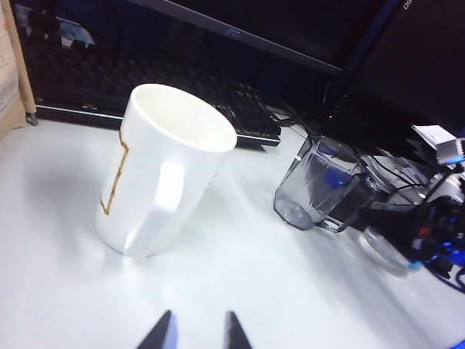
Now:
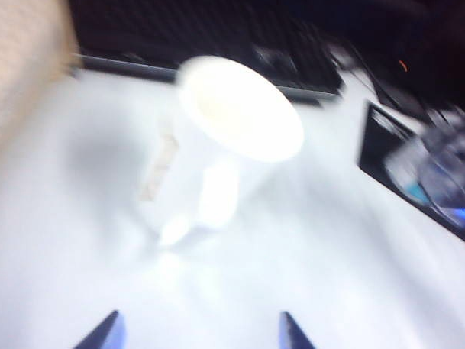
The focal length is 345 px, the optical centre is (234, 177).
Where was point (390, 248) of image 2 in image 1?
[338, 261]
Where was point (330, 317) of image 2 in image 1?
[287, 318]
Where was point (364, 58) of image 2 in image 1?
[300, 116]
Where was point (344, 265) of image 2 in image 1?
[297, 275]
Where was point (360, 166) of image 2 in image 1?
hidden
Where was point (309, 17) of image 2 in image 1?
[246, 81]
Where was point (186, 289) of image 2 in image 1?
[146, 295]
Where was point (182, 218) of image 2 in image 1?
[137, 219]
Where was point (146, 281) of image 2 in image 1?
[105, 288]
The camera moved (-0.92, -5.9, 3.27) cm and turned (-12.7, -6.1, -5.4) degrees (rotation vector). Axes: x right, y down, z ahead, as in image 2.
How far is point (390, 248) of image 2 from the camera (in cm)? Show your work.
Match in image 1: (338, 261)
Lens distortion: small
Without the rotation = (338, 261) rotated by (12.7, 6.1, 5.4) degrees = (371, 196)
Disparity in y = 196 - 248 = -52 px
Pixels from centre = 196 - 177 = 19 px
Depth = (focal length * move down - pixels from centre * move ahead) / disparity = (345 * (-5.9) - 19 * 3.27) / (-52) = (-2035.5 - 62.13) / (-52) = -2097.63 / (-52) = 40.3 cm
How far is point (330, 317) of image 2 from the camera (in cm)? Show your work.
Match in image 1: (287, 318)
Lens distortion: small
Without the rotation = (287, 318) rotated by (12.7, 6.1, 5.4) degrees = (311, 243)
Disparity in y = 243 - 317 = -74 px
Pixels from centre = 243 - 177 = 66 px
Depth = (focal length * move down - pixels from centre * move ahead) / disparity = (345 * (-5.9) - 66 * 3.27) / (-74) = (-2035.5 - 215.82) / (-74) = -2251.32 / (-74) = 30.4 cm
